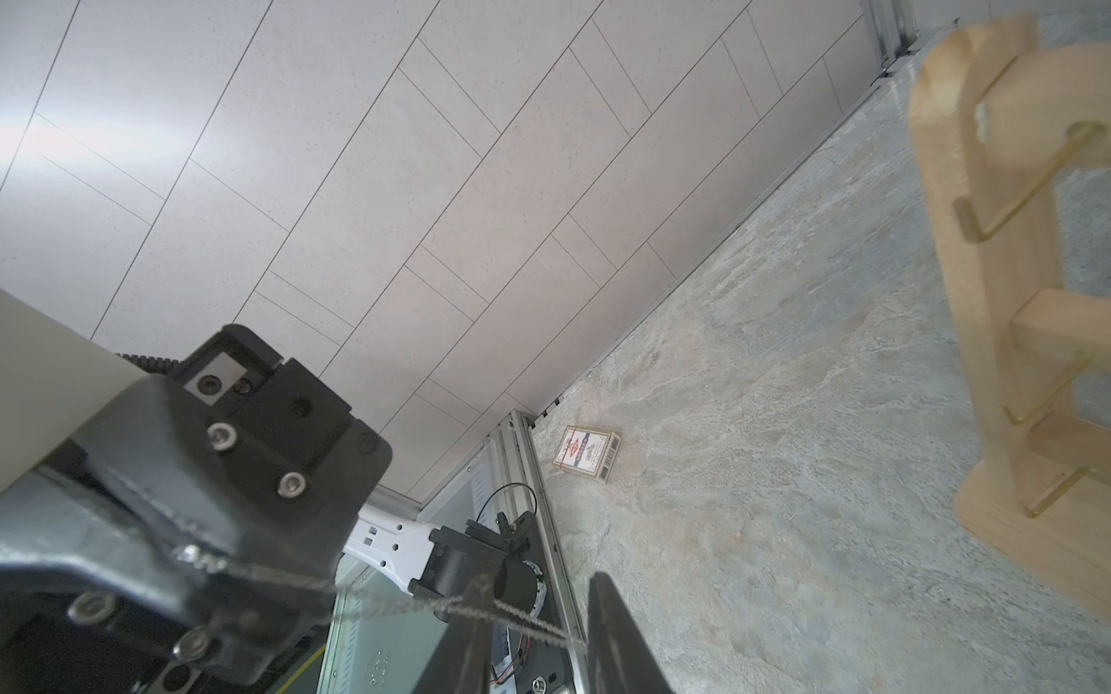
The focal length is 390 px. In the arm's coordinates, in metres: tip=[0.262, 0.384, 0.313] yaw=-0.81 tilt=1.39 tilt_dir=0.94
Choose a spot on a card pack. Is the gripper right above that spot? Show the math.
Card pack: pixel (585, 452)
Where the gripper would land: below the image
Error right in the image ≈ -0.178 m
Error up in the image ≈ 0.290 m
Image right, in the arm's axes = (cos(yaw), sin(yaw)) = (cos(-0.81), sin(-0.81)) = (0.689, -0.724)
Image up, in the arm's axes = (-sin(yaw), cos(yaw)) = (0.724, 0.689)
Move = error right × image right + error up × image up = -0.178 × (0.689, -0.724) + 0.290 × (0.724, 0.689) = (0.087, 0.329) m
Goal = tip + move = (0.262, 0.384) + (0.087, 0.329) = (0.349, 0.713) m
Length of the move = √(0.087² + 0.329²) = 0.340 m
Lined up (within 0.02 m)? 0.340 ≥ 0.02, so no
